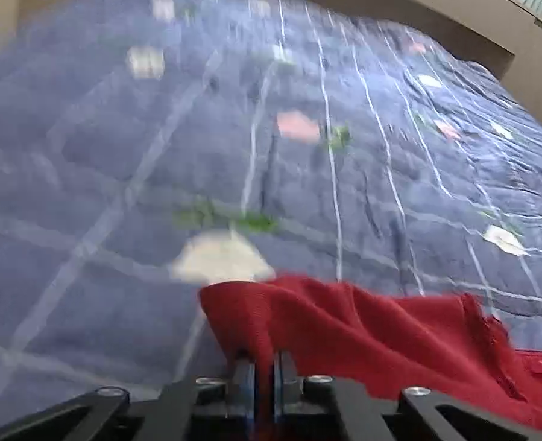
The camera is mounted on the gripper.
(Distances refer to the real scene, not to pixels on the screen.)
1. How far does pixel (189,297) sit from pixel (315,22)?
About 33.4 inches, straight-line.
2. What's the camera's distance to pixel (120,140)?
That's 11.4 inches.
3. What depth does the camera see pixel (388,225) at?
Estimated at 12.7 inches.
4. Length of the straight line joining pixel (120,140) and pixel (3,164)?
~3.3 inches
